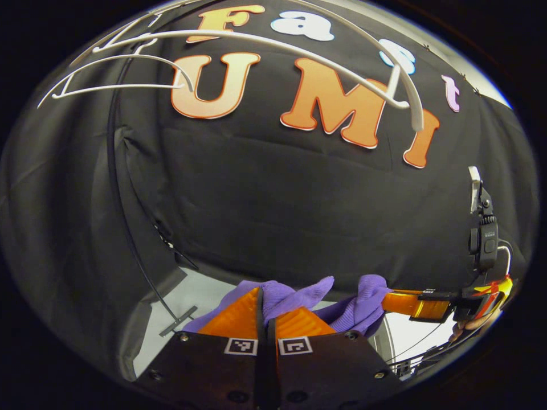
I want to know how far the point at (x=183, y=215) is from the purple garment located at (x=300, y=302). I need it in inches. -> 31.3 inches
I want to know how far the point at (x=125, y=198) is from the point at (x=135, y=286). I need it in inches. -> 22.0 inches
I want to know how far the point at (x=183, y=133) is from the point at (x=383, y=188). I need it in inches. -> 28.5 inches
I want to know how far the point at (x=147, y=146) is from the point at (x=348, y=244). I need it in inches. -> 36.9 inches
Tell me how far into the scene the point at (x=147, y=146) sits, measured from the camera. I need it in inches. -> 23.1 inches
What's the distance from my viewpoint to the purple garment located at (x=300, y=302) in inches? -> 4.4 inches
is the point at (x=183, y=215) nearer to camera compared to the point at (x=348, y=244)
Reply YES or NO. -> NO
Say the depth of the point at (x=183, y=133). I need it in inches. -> 21.8 inches
